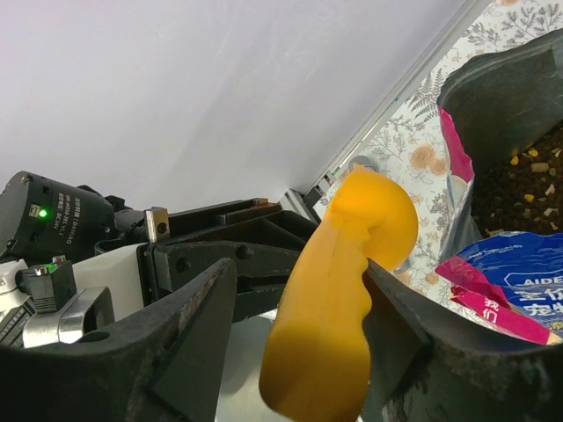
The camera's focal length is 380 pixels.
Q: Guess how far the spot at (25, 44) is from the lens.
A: 52.9 cm or so.
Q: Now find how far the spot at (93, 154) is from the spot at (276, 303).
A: About 57.5 cm, straight-line.
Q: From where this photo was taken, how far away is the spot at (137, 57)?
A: That's 58.8 cm.
